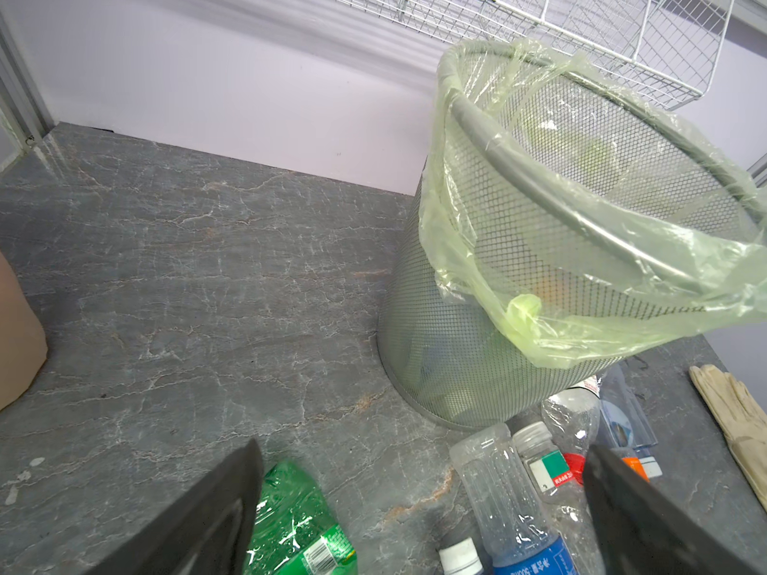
To center the green bottle @ <296, 518> on the tool axis, the gripper moves 90 mm left and 181 mm down.
In this image, the bin @ <445, 349> sits on the gripper's right.
The axial distance from the jaws to the green bottle @ <296, 518> is 90 mm.
